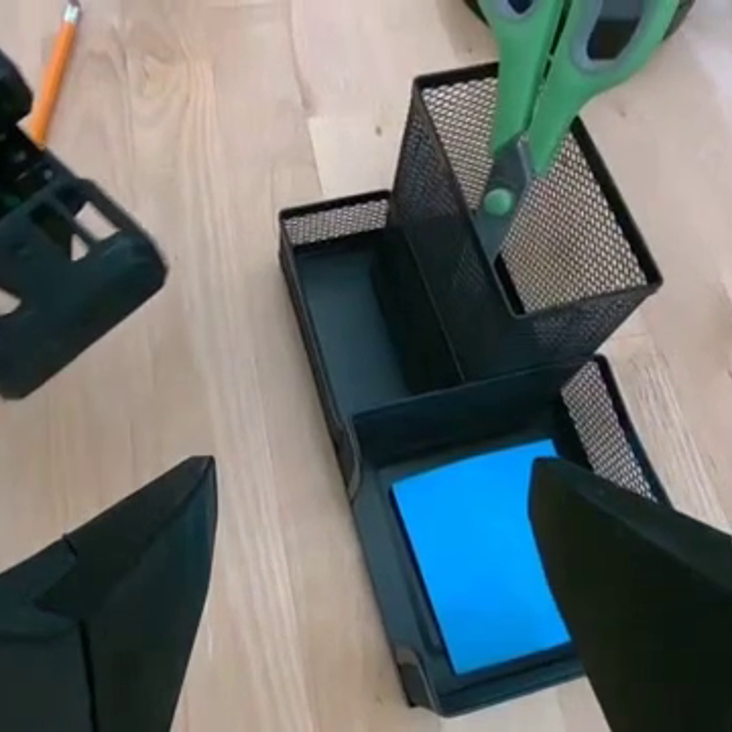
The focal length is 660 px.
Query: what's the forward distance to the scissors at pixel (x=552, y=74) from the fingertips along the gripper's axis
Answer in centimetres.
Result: 14.9
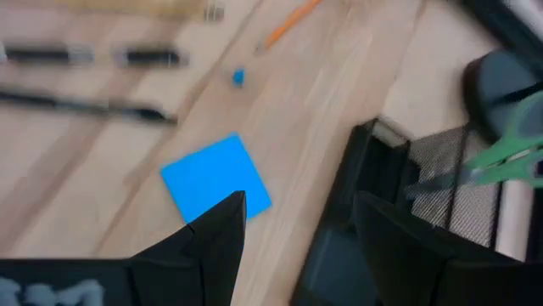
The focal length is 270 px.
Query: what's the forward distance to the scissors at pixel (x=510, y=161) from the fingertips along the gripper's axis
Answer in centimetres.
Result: 12.5
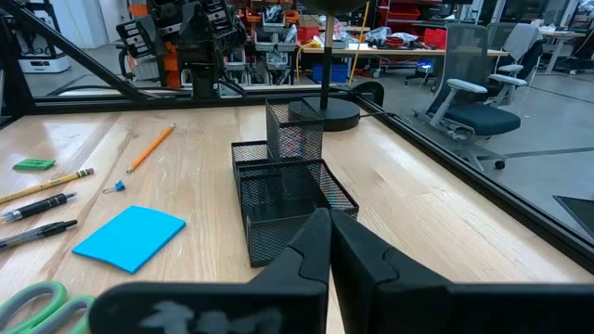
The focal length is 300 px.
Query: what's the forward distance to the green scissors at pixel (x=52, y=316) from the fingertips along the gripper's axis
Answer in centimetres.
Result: 6.8
